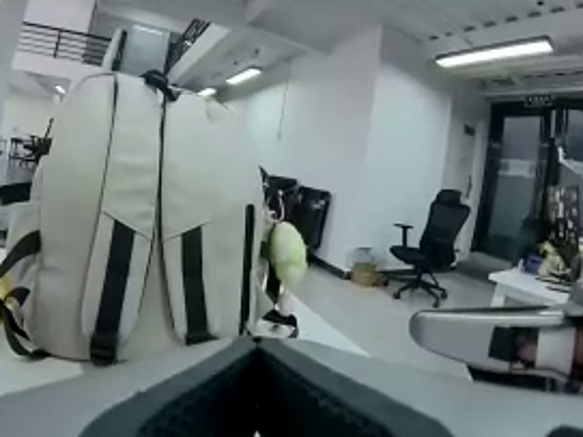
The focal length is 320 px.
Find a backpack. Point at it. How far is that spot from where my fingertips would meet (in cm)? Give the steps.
Where the fingertips would meet: at (275, 335), depth ≈ 11.0 cm
Backpack: at (132, 214), depth ≈ 37.3 cm
Ahead = object depth - fingertip depth = 37.3 - 11.0 = 26.3 cm
Right of the fingertips ≈ -15.2 cm
Down from the fingertips ≈ -2.0 cm
Total distance = √(ahead² + right² + down²) = √(26.3² + (-15.2)² + (-2.0)²) = 30.4 cm
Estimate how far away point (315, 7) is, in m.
3.284
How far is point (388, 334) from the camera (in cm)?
223.1
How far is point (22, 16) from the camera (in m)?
2.525
